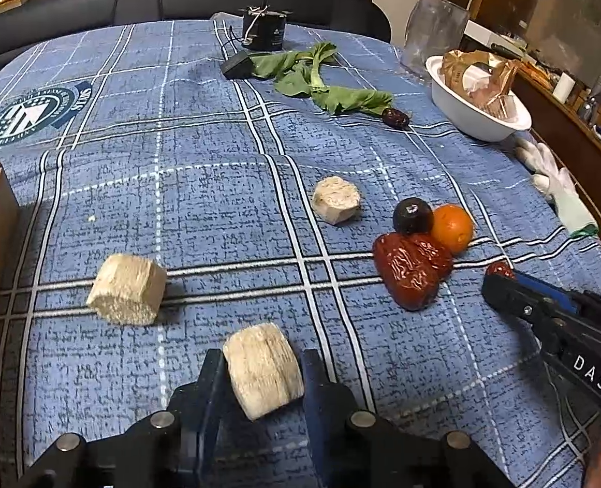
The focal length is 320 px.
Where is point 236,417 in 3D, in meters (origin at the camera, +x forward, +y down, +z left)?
(0.110, 0.068, 0.024)

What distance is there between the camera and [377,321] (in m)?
0.15

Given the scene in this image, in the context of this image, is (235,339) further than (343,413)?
Yes

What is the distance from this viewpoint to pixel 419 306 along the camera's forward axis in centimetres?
15.3

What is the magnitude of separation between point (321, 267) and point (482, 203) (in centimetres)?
16.3

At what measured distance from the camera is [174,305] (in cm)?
13.5

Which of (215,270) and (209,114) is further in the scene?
(209,114)

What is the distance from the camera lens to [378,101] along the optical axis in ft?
0.99

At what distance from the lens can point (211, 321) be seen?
134 mm

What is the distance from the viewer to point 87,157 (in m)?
0.17

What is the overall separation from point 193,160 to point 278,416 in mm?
158

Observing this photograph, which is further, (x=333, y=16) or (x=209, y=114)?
(x=333, y=16)

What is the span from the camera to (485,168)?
0.28 m

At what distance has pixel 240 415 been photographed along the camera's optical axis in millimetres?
111

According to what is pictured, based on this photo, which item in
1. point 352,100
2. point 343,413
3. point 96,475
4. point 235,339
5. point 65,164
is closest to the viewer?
point 96,475

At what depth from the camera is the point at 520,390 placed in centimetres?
14.2

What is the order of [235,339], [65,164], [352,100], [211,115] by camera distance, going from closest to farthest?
[235,339], [65,164], [211,115], [352,100]

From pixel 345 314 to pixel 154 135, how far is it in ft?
0.61

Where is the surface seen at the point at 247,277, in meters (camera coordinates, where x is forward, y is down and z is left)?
(0.153, 0.016, 0.026)

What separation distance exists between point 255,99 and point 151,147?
0.356 feet

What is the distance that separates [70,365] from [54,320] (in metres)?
0.03

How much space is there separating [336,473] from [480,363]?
0.13 m

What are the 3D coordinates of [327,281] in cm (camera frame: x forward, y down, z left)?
(16.2, 1.9, -1.4)
